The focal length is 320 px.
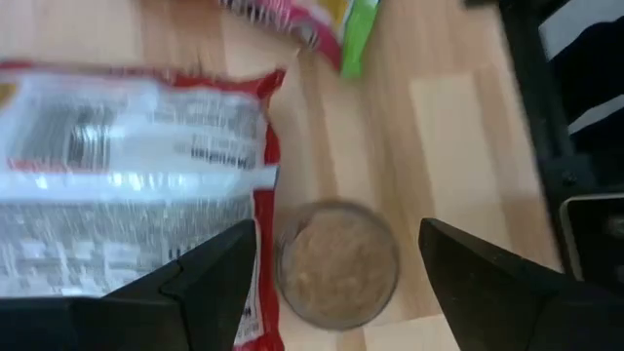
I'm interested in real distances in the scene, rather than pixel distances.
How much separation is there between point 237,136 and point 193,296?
0.067m

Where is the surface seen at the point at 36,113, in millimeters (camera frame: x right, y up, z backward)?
(-97, 23, -110)

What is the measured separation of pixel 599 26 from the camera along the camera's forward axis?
6.52 inches

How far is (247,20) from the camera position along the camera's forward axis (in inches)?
6.29

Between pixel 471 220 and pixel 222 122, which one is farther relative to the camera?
pixel 471 220

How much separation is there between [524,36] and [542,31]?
1.1 cm

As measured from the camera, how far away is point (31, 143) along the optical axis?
106 millimetres

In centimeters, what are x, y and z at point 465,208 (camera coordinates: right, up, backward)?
(7.3, -1.4, -15.1)

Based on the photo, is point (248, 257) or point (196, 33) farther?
point (196, 33)

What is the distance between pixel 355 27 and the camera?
0.473ft

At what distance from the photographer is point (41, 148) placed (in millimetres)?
105

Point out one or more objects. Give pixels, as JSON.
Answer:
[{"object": "small cork-topped jar", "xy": [337, 263]}]

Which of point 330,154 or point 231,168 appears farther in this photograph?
point 330,154

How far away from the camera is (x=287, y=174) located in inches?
5.93

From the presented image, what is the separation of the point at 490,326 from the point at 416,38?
0.461 ft

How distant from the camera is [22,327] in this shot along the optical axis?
3.5 cm

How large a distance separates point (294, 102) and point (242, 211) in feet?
0.218

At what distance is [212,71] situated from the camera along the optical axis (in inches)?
6.16
